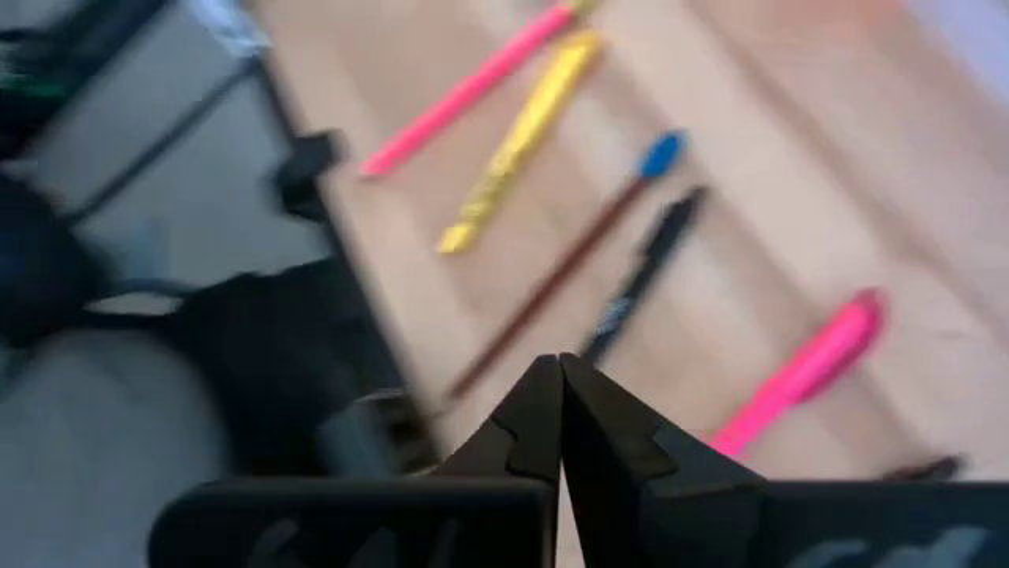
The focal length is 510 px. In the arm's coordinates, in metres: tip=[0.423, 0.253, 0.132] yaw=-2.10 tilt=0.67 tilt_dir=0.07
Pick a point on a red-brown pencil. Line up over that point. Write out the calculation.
Red-brown pencil: pixel (667, 149)
Spot straight below the gripper: (647, 376)
Offset right in the image ≈ 0.014 m
Offset up in the image ≈ 0.100 m
Image right, in the arm's axes = (cos(yaw), sin(yaw)) = (cos(-2.10), sin(-2.10)) = (-0.505, -0.863)
Image up, in the arm's axes = (-sin(yaw), cos(yaw)) = (0.863, -0.505)
Move = offset right × image right + offset up × image up = 0.014 × (-0.505, -0.863) + 0.100 × (0.863, -0.505) = (0.079, -0.063) m
New position = tip + move = (0.423, 0.253) + (0.079, -0.063) = (0.502, 0.190) m
Distance to move = √(0.079² + (-0.063)²) = 0.101 m
Lined up before the move (within 0.02 m)? 0.101 ≥ 0.02, so no
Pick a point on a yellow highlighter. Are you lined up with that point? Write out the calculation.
Yellow highlighter: pixel (579, 48)
Spot straight below the gripper: (647, 376)
Offset right in the image ≈ -0.025 m
Offset up in the image ≈ 0.161 m
Image right, in the arm's axes = (cos(yaw), sin(yaw)) = (cos(-2.10), sin(-2.10)) = (-0.505, -0.863)
Image up, in the arm's axes = (-sin(yaw), cos(yaw)) = (0.863, -0.505)
Move = offset right × image right + offset up × image up = -0.025 × (-0.505, -0.863) + 0.161 × (0.863, -0.505) = (0.152, -0.060) m
New position = tip + move = (0.423, 0.253) + (0.152, -0.060) = (0.575, 0.193) m
Distance to move = √(0.152² + (-0.060)²) = 0.163 m
Lined up (within 0.02 m)? 0.163 ≥ 0.02, so no
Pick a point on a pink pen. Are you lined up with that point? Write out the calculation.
Pink pen: pixel (842, 340)
Spot straight below the gripper: (647, 376)
Offset right in the image ≈ 0.074 m
Offset up in the image ≈ 0.013 m
Image right, in the arm's axes = (cos(yaw), sin(yaw)) = (cos(-2.10), sin(-2.10)) = (-0.505, -0.863)
Image up, in the arm's axes = (-sin(yaw), cos(yaw)) = (0.863, -0.505)
Move = offset right × image right + offset up × image up = 0.074 × (-0.505, -0.863) + 0.013 × (0.863, -0.505) = (-0.026, -0.070) m
New position = tip + move = (0.423, 0.253) + (-0.026, -0.070) = (0.397, 0.183) m
Distance to move = √((-0.026)² + (-0.070)²) = 0.075 m
Lined up (within 0.02 m)? 0.075 ≥ 0.02, so no
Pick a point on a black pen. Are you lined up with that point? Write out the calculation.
Black pen: pixel (681, 212)
Spot straight below the gripper: (647, 376)
Offset right in the image ≈ 0.019 m
Offset up in the image ≈ 0.071 m
Image right, in the arm's axes = (cos(yaw), sin(yaw)) = (cos(-2.10), sin(-2.10)) = (-0.505, -0.863)
Image up, in the arm's axes = (-sin(yaw), cos(yaw)) = (0.863, -0.505)
Move = offset right × image right + offset up × image up = 0.019 × (-0.505, -0.863) + 0.071 × (0.863, -0.505) = (0.052, -0.052) m
New position = tip + move = (0.423, 0.253) + (0.052, -0.052) = (0.475, 0.201) m
Distance to move = √(0.052² + (-0.052)²) = 0.074 m
Lined up (within 0.02 m)? 0.074 ≥ 0.02, so no
